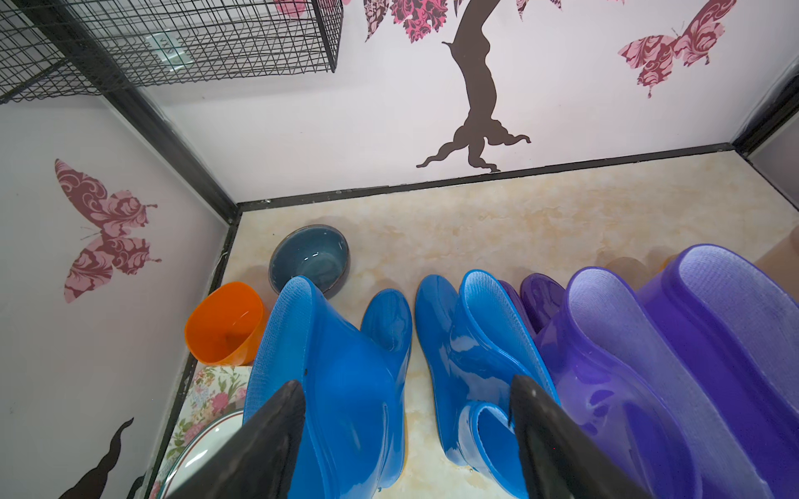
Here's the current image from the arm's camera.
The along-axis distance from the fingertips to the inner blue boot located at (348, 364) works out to 11.5 centimeters.
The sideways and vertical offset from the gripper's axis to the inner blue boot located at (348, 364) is 4.9 centimeters left and 12.1 centimeters down.
